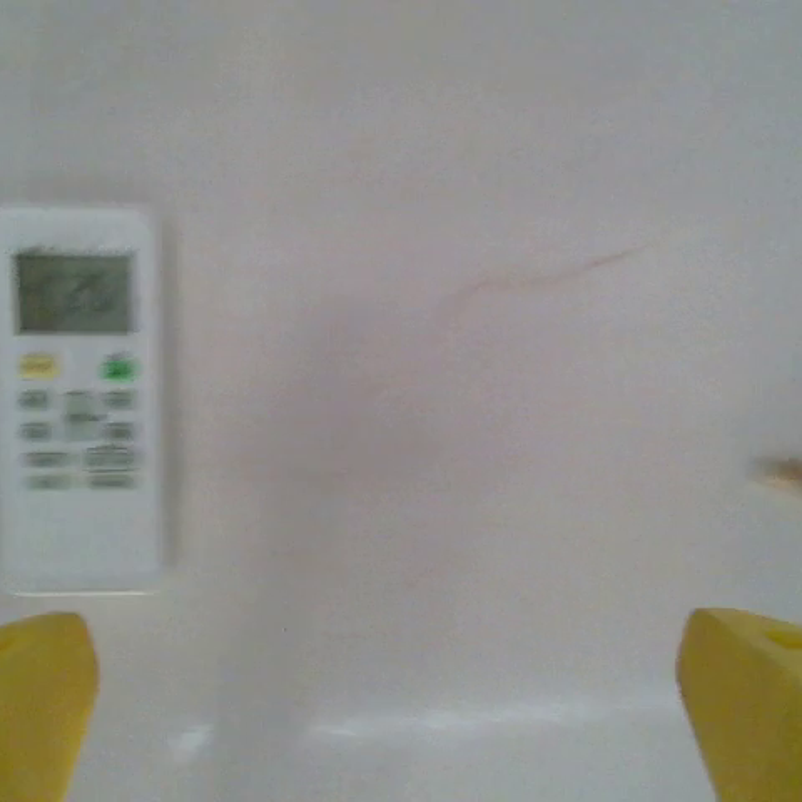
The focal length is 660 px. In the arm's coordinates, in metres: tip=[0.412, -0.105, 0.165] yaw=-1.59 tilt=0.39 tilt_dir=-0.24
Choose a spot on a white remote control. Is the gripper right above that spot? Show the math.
White remote control: at (76, 271)
Where the gripper would land: (346, 469)
Error right in the picture ≈ -0.093 m
Error up in the picture ≈ 0.072 m
Picture right, in the arm's axes = (cos(yaw), sin(yaw)) = (cos(-1.59), sin(-1.59)) = (-0.019, -1.000)
Picture up, in the arm's axes = (-sin(yaw), cos(yaw)) = (1.000, -0.019)
Move = error right × picture right + error up × picture up = -0.093 × (-0.019, -1.000) + 0.072 × (1.000, -0.019) = (0.074, 0.092) m
Target = tip + move = (0.412, -0.105) + (0.074, 0.092) = (0.486, -0.013) m
Length of the move = √(0.074² + 0.092²) = 0.118 m
Lined up (within 0.02 m)? 0.118 ≥ 0.02, so no
